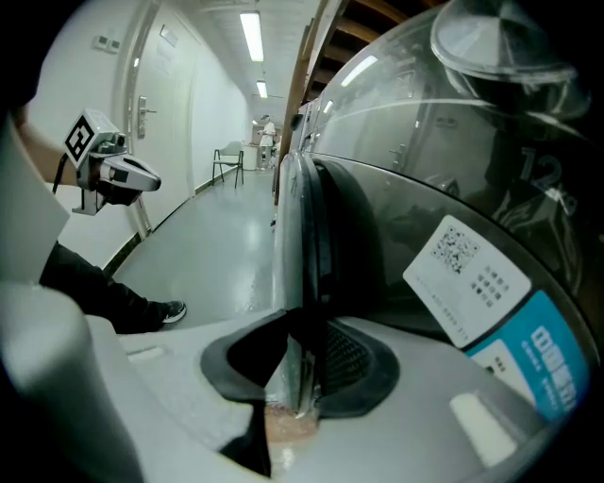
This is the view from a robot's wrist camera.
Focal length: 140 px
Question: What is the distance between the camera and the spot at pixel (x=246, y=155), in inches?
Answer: 139.3 inches

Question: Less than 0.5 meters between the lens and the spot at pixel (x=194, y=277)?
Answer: Nope

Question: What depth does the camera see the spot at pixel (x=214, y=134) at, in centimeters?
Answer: 189.7 centimeters

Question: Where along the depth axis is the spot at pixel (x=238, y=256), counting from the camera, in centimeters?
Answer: 101.7 centimeters

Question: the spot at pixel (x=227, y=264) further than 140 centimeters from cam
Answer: Nope

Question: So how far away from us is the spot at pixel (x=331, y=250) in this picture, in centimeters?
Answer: 9.9 centimeters

